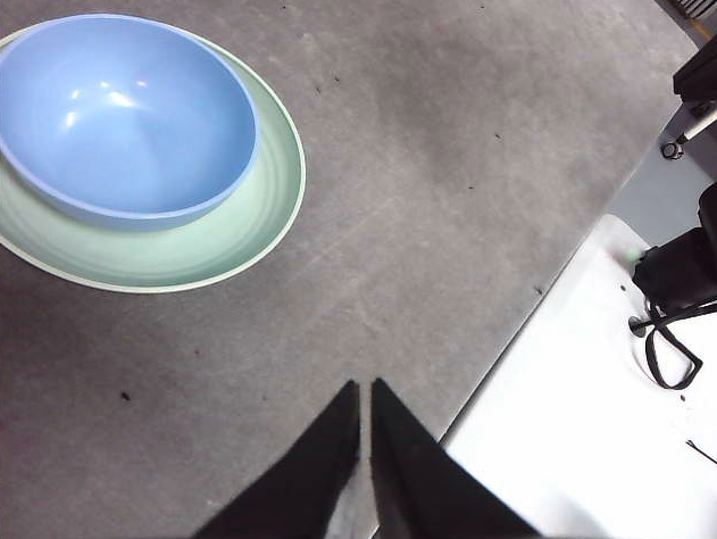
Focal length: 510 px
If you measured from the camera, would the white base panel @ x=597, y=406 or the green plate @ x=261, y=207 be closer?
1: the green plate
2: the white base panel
1: the green plate

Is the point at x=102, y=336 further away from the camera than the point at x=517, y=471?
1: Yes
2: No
2: No

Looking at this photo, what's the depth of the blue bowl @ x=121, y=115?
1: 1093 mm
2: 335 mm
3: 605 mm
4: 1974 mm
2: 335 mm

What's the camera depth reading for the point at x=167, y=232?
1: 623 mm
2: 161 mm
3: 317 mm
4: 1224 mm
3: 317 mm

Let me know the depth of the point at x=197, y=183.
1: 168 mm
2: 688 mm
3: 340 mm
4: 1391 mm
3: 340 mm

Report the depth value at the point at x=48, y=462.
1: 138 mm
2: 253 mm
2: 253 mm

